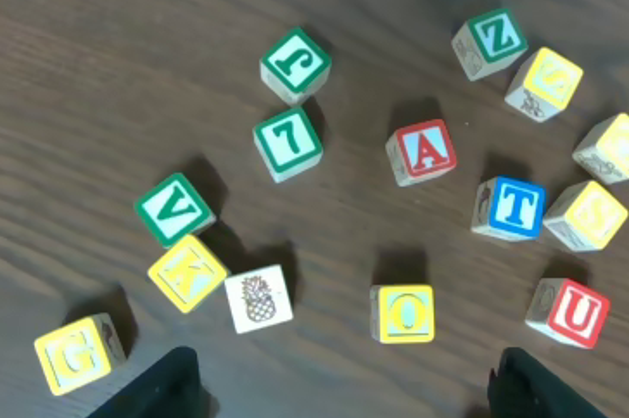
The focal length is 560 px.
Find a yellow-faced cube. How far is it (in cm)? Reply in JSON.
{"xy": [401, 303], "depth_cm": 30.3}
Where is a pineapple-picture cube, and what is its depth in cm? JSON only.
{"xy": [260, 303], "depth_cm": 29.3}
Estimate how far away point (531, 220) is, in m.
0.32
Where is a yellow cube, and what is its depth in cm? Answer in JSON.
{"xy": [187, 273], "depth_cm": 29.2}
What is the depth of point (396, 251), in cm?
33.7
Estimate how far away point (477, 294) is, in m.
0.34
